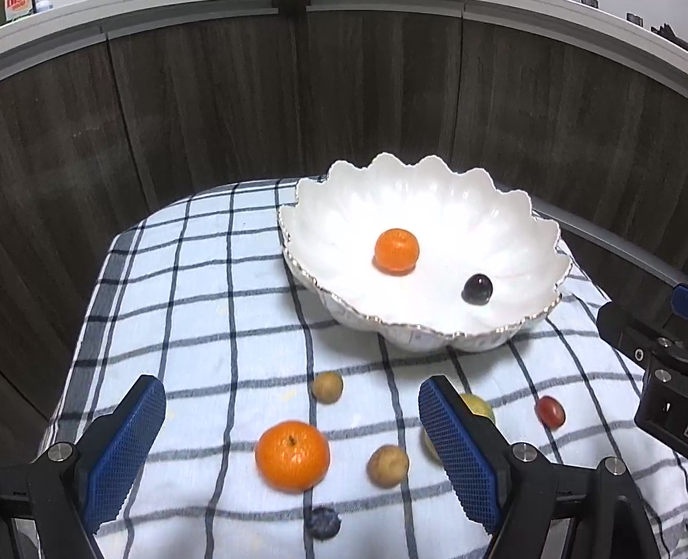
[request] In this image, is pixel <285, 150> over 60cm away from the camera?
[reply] yes
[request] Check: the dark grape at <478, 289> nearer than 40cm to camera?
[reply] yes
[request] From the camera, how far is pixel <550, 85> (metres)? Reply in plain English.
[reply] The distance from the camera to pixel <550, 85> is 0.479m.
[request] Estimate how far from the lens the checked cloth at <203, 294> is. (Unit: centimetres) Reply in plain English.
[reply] Relative to the camera, the checked cloth at <203, 294> sits at a depth of 33.2cm.
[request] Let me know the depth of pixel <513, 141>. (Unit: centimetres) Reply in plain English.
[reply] Pixel <513, 141> lies at roughly 58.3cm from the camera.
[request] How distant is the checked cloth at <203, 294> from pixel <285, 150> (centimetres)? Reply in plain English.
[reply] A straight line from pixel <285, 150> to the checked cloth at <203, 294> would be 60.0cm long.
